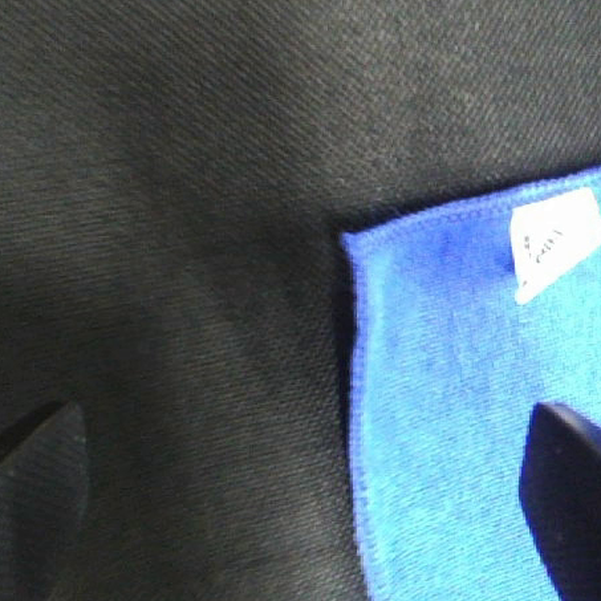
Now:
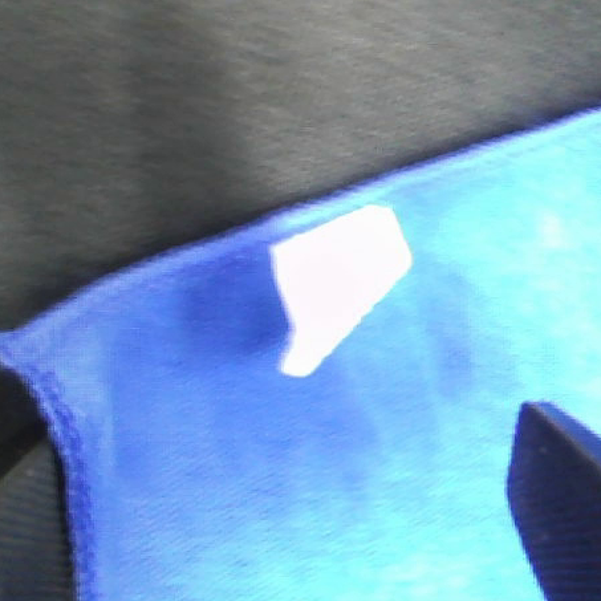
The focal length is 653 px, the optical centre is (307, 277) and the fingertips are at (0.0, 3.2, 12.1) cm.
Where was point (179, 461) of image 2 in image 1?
[415, 351]
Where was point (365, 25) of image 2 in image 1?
[587, 48]
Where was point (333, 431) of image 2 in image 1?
[524, 351]
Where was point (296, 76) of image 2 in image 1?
[534, 82]
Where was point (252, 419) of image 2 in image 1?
[469, 333]
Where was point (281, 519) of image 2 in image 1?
[478, 410]
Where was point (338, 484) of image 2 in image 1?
[522, 391]
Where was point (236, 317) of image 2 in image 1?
[472, 257]
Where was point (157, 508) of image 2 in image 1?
[399, 382]
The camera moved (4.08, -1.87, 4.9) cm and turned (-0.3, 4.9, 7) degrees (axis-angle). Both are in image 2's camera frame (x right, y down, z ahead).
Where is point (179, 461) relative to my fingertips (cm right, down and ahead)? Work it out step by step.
Same point in image 1: (415, 351)
Lens distortion: small
Corrected for the turn = (415, 351) rotated by (0.3, -4.9, -7) degrees = (366, 337)
Disparity in x = 366 - 179 = 187 px
Pixels from centre = 366 - 307 = 59 px
Depth = (focal length * move right - pixels from centre * move ahead) / disparity = (653 * 4.08 - 59 * 4.9) / 187 = (2664.24 - 289.1) / 187 = 2375.14 / 187 = 12.7 cm
Right of the camera = (x - centre x) * depth / focal length = (179 - 307) * 12.7 / 653 = -2.5 cm
Down from the camera = (y - centre y) * depth / focal length = (461 - 277) * 12.7 / 653 = 3.6 cm
Offset = (right, down, depth) - fingertips = (-2.5, 3.6, 12.7) - (0.0, 3.2, 12.1) = (-2.5, 0.4, 0.6) cm
If I closed now, would that point be between the fingertips? maybe
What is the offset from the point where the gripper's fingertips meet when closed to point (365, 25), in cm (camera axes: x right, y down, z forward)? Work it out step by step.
Same point in image 1: (587, 48)
Lens distortion: small
Corrected for the turn = (587, 48) rotated by (0.3, -4.9, -7) degrees = (495, 23)
Disparity in x = 495 - 365 = 130 px
Pixels from centre = 495 - 307 = 188 px
Depth = (focal length * move right - pixels from centre * move ahead) / disparity = (653 * 4.08 - 188 * 4.9) / 130 = (2664.24 - 921.2) / 130 = 1743.04 / 130 = 13.4 cm
Right of the camera = (x - centre x) * depth / focal length = (365 - 307) * 13.4 / 653 = 1.2 cm
Down from the camera = (y - centre y) * depth / focal length = (25 - 277) * 13.4 / 653 = -5.2 cm
Offset = (right, down, depth) - fingertips = (1.2, -5.2, 13.4) - (0.0, 3.2, 12.1) = (1.2, -8.4, 1.3) cm
If I closed now, would that point be between the fingertips? no
